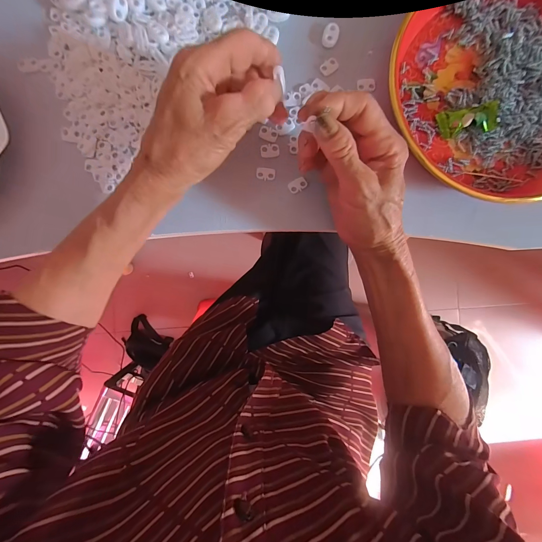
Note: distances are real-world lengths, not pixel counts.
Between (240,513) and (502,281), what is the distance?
56.69 inches

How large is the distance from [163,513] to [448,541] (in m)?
0.20

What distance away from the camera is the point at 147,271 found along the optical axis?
0.96 meters

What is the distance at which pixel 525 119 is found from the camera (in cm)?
27.0

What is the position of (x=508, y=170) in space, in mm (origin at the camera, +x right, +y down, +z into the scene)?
(232, -98, 275)

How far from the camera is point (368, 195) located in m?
0.20

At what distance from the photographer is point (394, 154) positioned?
0.21 metres

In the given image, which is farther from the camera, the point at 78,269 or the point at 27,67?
the point at 27,67

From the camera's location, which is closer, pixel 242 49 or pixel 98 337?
pixel 242 49

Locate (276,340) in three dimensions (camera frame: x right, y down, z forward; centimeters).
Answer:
(0.8, 9.9, 39.8)

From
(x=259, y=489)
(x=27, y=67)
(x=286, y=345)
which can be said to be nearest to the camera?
(x=259, y=489)

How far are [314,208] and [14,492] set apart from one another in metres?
0.30

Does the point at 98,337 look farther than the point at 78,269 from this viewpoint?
Yes

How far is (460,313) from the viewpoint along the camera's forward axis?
1026 millimetres

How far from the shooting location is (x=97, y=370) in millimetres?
849

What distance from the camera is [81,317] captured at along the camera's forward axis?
0.23m

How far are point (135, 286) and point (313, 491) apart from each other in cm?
90.7

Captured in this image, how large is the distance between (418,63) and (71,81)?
1.072ft

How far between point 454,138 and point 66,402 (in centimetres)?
41.5

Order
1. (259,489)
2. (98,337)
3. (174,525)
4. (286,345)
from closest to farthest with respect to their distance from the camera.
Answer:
(174,525), (259,489), (286,345), (98,337)

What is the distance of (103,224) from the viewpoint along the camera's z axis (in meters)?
0.20

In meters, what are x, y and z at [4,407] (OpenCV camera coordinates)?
(-0.182, 0.093, 0.191)

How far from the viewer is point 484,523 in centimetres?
19.8
